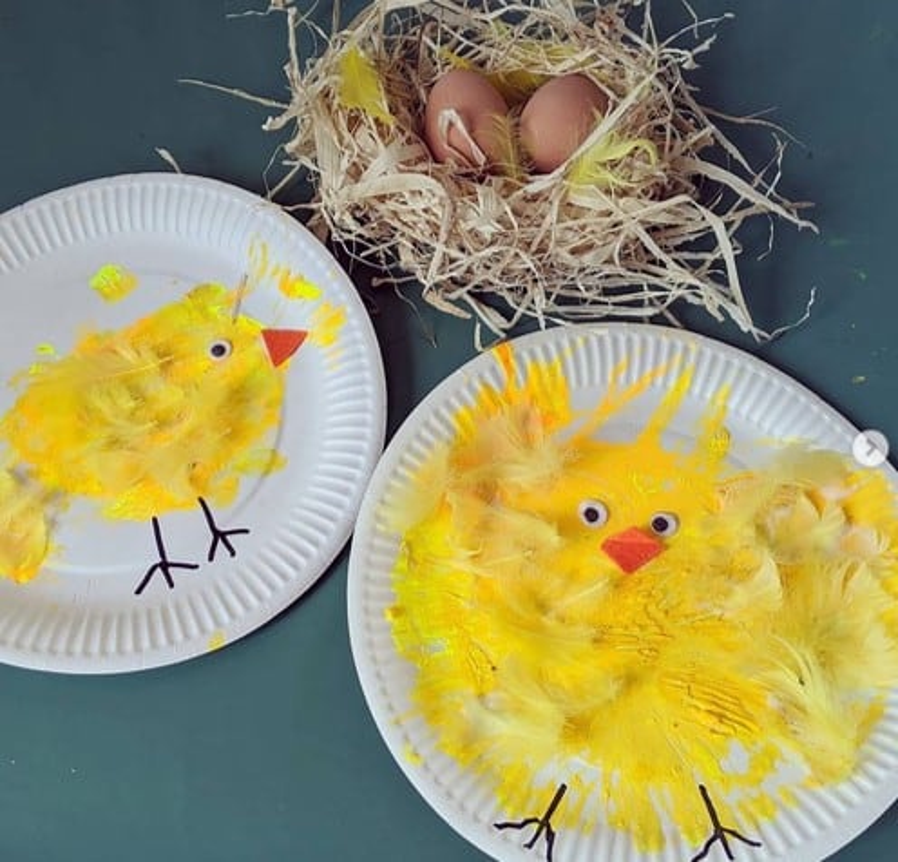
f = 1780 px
Operator: Planning a pinch grasp: is the yellow feather in nest at (363, 86) narrower than the 0.05 m finger gap?
Robot: Yes
Operator: Hey, how wide's the speckled egg at (468, 114)? Use a full sentence.
Robot: Edge to edge, the speckled egg at (468, 114) spans 0.04 m.
Operator: the brown egg at (560, 120) how wide
Use a full sentence.
Robot: The brown egg at (560, 120) is approximately 0.04 m in width.
Operator: Guess the length of the brown egg at (560, 120). Use a full sentence.
Robot: In real life, the brown egg at (560, 120) is about 0.05 m long.
